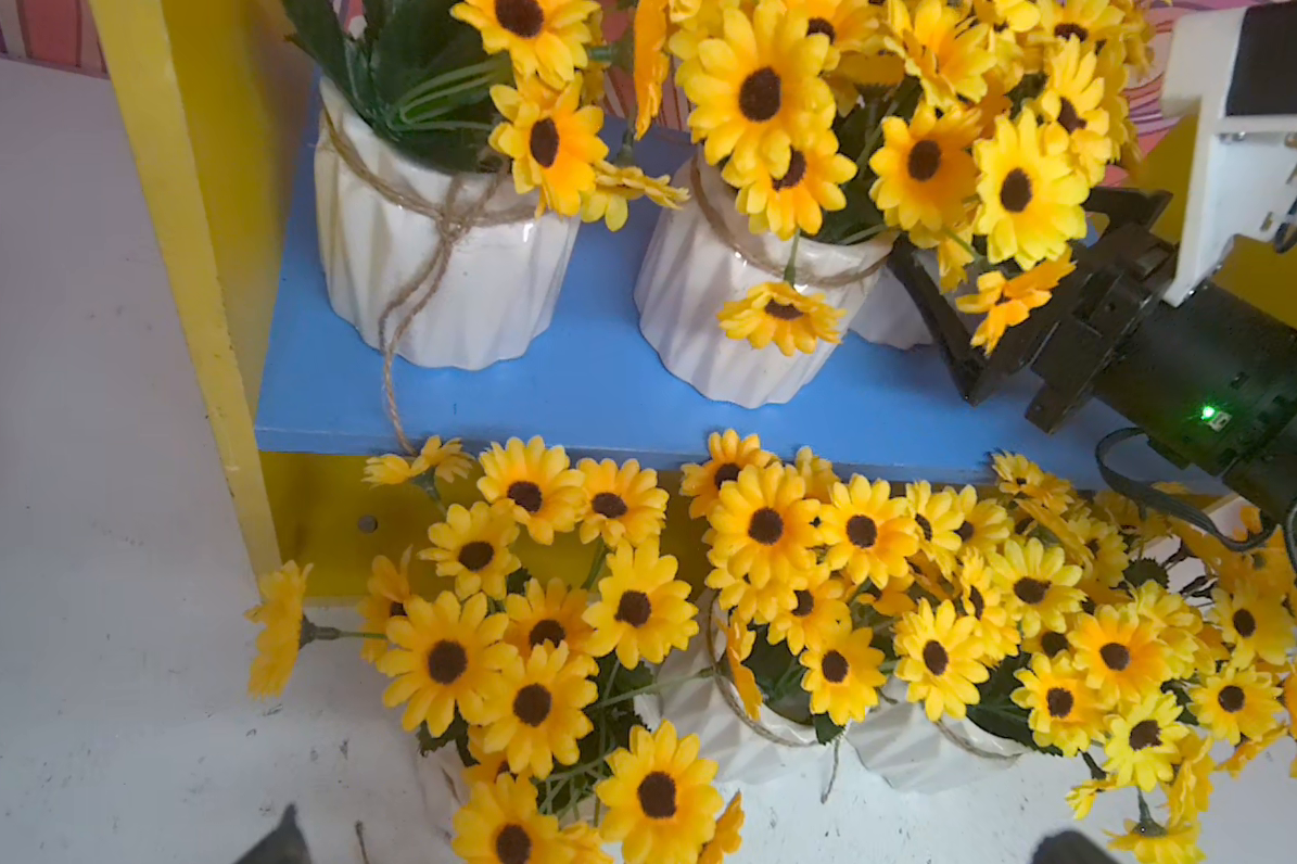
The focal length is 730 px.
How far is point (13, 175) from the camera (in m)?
0.417
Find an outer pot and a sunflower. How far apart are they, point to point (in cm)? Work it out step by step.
Outer pot: at (483, 313), depth ≈ 25.3 cm
Sunflower: at (447, 651), depth ≈ 20.5 cm
Gap across the image ≈ 9.8 cm
Depth gap = 25.3 − 20.5 = 4.8 cm
Total distance = √(gap across the image² + depth gap²) = √(9.8² + 4.8²) = 10.9 cm
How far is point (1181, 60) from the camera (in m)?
0.251
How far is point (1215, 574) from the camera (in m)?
0.355
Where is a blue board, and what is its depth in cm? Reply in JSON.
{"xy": [585, 394], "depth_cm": 28.8}
